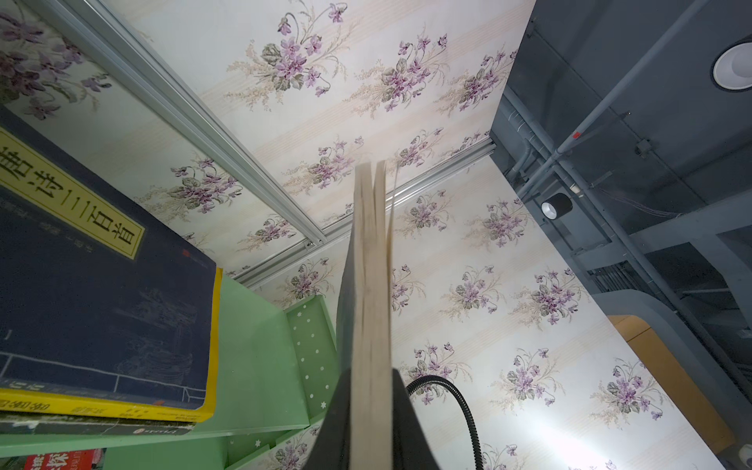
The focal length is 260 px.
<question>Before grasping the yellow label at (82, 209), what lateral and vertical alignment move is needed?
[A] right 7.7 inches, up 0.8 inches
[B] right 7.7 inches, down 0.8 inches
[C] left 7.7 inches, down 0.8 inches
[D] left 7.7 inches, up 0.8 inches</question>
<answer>[D]</answer>
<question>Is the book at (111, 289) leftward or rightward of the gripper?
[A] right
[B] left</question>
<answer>[B]</answer>
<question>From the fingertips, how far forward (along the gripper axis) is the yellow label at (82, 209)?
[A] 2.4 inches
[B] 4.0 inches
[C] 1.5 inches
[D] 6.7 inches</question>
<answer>[B]</answer>
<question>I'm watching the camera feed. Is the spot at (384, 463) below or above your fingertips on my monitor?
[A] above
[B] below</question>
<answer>[B]</answer>
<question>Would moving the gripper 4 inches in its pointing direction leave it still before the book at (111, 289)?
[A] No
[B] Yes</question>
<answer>[A]</answer>
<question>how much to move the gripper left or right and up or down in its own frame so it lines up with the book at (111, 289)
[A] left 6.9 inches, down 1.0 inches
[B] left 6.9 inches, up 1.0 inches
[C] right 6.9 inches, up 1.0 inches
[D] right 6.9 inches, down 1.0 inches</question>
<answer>[A]</answer>
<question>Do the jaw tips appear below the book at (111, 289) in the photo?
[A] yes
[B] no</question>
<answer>[A]</answer>
